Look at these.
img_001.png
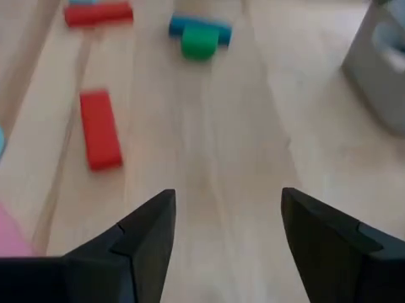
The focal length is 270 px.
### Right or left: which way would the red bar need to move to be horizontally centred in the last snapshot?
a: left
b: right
b

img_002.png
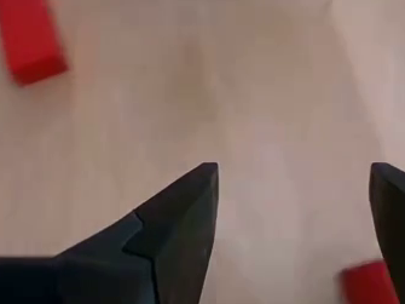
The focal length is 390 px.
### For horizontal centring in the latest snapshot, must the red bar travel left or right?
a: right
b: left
b

